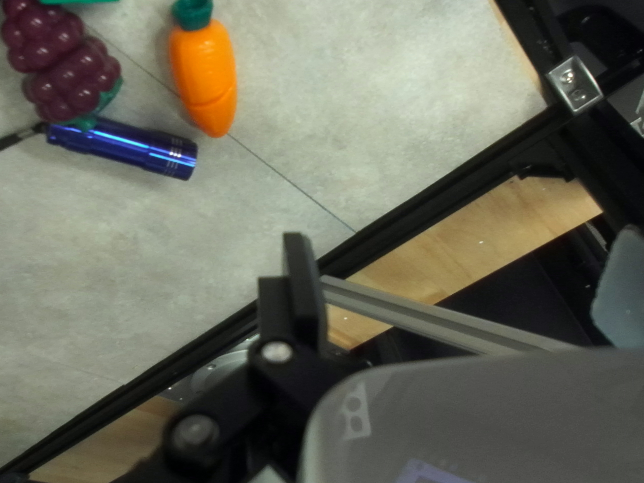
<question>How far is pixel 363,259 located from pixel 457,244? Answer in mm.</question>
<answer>93 mm</answer>
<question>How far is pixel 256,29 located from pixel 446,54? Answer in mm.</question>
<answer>117 mm</answer>
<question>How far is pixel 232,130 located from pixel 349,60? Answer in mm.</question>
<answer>84 mm</answer>
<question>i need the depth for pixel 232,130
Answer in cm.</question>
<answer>33.8 cm</answer>
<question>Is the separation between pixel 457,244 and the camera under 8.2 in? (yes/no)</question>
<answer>no</answer>
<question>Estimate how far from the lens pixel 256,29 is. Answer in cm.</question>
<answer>29.2 cm</answer>
